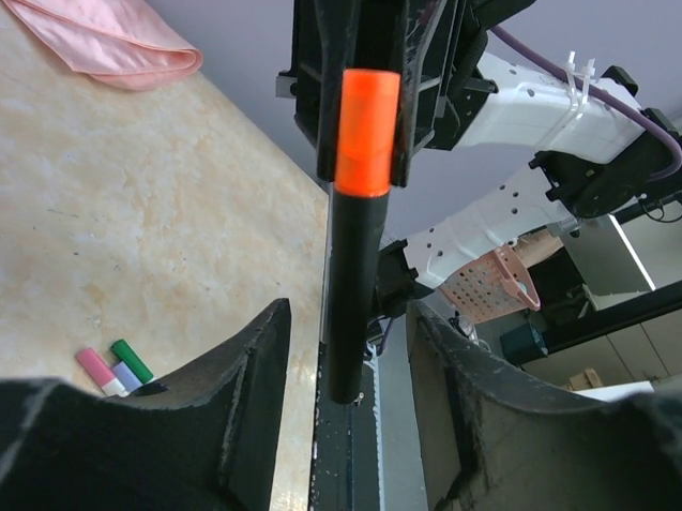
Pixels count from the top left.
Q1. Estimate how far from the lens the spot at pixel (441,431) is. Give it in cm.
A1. roughly 8.7 cm

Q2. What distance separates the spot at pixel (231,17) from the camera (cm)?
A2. roughly 64.9 cm

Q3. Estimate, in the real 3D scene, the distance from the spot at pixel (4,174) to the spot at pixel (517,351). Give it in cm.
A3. roughly 427.5 cm

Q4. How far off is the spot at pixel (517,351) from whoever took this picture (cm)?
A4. roughly 399.6 cm

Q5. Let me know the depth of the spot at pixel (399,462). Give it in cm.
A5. roughly 58.4 cm

